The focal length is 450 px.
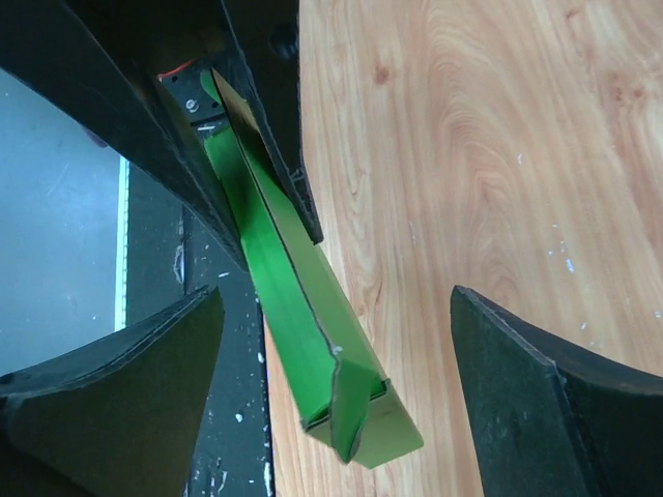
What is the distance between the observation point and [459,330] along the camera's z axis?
13.4 cm

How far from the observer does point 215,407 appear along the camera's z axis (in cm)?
32.1

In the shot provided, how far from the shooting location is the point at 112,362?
8.5 cm

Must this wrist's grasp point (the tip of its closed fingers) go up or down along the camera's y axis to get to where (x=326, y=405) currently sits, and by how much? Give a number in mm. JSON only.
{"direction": "down", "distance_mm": 22}

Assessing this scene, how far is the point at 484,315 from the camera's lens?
0.111 meters

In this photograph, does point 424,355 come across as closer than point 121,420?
No

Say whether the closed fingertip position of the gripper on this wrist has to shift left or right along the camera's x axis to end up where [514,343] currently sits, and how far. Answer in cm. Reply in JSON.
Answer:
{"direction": "right", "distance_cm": 4.3}

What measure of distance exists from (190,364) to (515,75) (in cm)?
30.6

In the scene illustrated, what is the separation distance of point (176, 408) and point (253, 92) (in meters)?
0.082

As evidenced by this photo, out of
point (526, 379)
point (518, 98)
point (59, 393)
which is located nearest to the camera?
point (59, 393)

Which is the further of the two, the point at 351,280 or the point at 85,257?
the point at 85,257

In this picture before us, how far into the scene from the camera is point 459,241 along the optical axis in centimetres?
30.1

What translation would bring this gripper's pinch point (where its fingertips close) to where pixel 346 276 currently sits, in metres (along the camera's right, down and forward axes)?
(0.015, 0.003, 0.169)

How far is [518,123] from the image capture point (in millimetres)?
308

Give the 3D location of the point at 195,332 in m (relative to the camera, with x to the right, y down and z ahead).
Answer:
(-0.037, 0.023, 0.122)

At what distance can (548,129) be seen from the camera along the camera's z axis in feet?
0.988

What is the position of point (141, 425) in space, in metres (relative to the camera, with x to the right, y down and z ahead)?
(-0.038, 0.035, 0.089)

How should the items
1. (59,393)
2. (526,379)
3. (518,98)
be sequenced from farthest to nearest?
1. (518,98)
2. (526,379)
3. (59,393)

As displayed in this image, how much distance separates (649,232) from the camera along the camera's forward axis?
26.8cm

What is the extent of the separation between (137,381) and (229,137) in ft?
0.340

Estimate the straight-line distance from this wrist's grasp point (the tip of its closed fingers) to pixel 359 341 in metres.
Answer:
0.039

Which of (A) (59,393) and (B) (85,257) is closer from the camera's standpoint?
(A) (59,393)

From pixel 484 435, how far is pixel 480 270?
0.632ft

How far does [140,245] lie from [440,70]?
0.280m

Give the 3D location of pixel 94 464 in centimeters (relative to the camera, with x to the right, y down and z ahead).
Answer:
(-3.9, 3.5, 7.3)

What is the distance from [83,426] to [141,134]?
7.3 cm

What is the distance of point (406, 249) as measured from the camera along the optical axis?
0.311m
